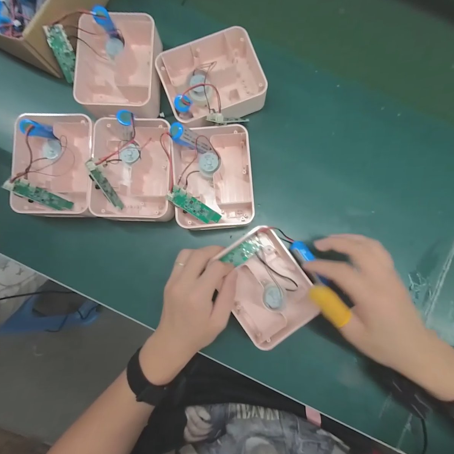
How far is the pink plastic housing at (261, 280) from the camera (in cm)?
32.4
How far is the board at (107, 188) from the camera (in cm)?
31.0
